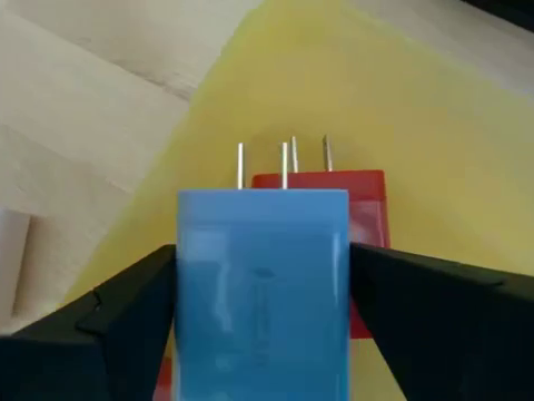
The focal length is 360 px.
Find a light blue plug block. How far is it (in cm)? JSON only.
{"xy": [260, 277], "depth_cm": 8.9}
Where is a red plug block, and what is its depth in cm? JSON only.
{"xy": [368, 206], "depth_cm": 11.4}
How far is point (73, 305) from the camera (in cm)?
6.7
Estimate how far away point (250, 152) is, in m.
0.153
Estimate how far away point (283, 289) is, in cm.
8.9
